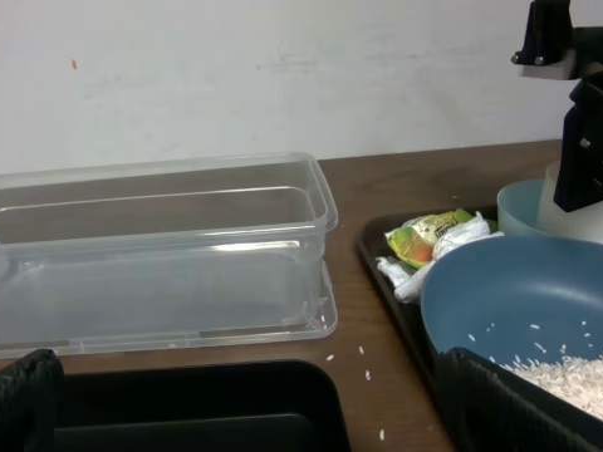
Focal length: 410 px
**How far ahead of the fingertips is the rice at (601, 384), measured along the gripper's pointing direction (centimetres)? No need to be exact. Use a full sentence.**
The along-axis distance from the fingertips to the rice at (601, 384) works out to 11 centimetres.

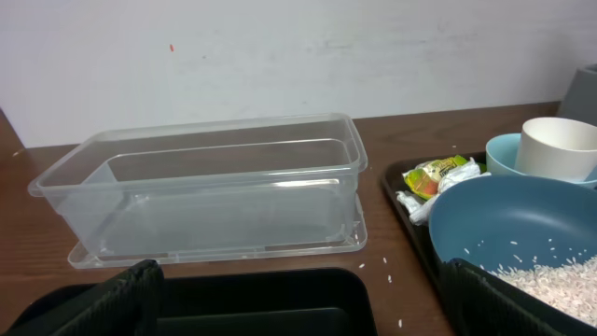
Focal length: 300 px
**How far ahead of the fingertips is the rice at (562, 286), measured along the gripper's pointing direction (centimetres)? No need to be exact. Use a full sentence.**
The along-axis distance from the fingertips to the rice at (562, 286) works out to 11 centimetres.

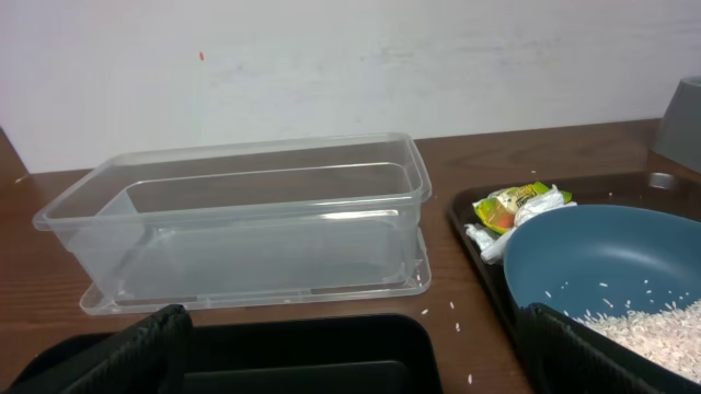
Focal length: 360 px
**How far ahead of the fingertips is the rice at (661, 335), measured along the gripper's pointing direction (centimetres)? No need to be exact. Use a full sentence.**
The along-axis distance from the fingertips to the rice at (661, 335) works out to 11 centimetres.

